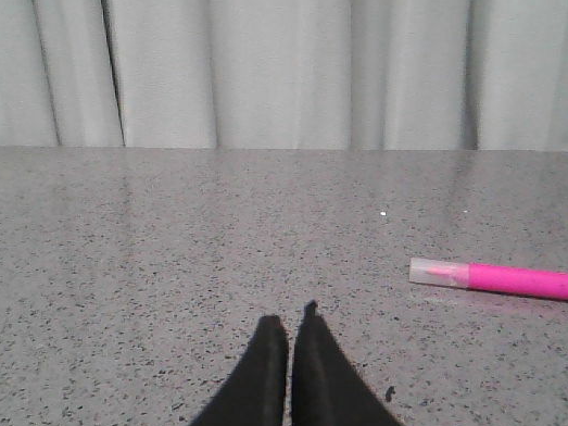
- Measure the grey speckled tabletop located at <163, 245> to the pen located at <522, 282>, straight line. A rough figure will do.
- 240 millimetres
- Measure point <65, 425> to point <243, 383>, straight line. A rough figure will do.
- 180 millimetres
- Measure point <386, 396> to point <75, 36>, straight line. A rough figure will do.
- 501 millimetres
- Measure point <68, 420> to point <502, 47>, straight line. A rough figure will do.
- 575 millimetres
